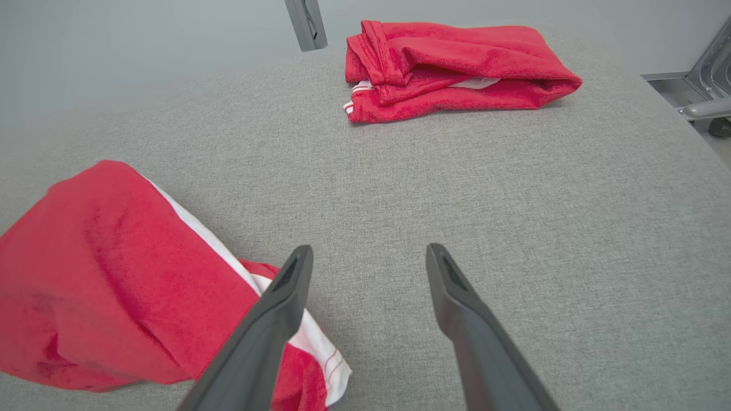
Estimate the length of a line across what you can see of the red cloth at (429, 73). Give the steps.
Actual size ≈ 21.6 cm
Edges: (345, 70), (580, 79)
Size in the image = sqrt((580 - 345)^2 + (79 - 70)^2) = 235 px
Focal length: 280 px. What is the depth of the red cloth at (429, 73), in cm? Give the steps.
Distance = focal length * actual size / size in the image = 280 * 21.6 / 235 = 25.7 cm
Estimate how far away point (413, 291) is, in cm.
18.9
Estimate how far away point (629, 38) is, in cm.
63.0
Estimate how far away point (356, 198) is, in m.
0.224
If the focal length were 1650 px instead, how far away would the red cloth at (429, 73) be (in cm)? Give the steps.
Distance = focal length * actual size / size in the image = 1650 * 21.6 / 235 = 151.7 cm
